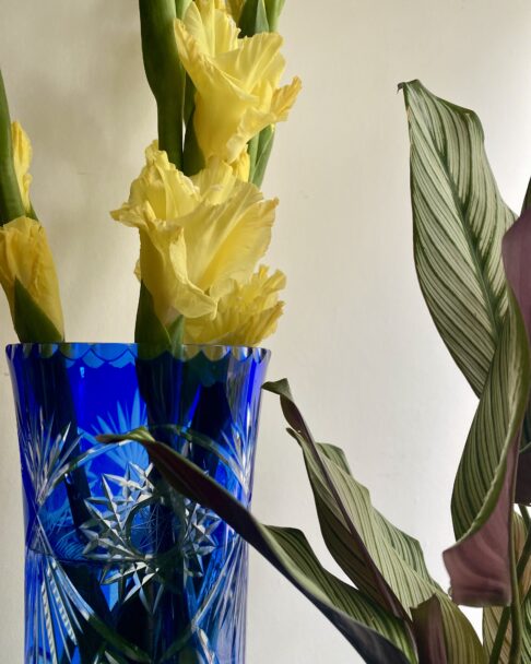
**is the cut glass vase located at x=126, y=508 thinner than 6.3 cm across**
No

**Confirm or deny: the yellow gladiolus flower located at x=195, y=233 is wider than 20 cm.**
No

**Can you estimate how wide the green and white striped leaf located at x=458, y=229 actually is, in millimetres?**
55 mm

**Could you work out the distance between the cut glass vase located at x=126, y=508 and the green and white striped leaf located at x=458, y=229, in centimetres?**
23.8 cm

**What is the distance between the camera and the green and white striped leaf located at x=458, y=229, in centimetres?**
67.2 cm

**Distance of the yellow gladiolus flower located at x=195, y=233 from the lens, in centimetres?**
60.7 cm

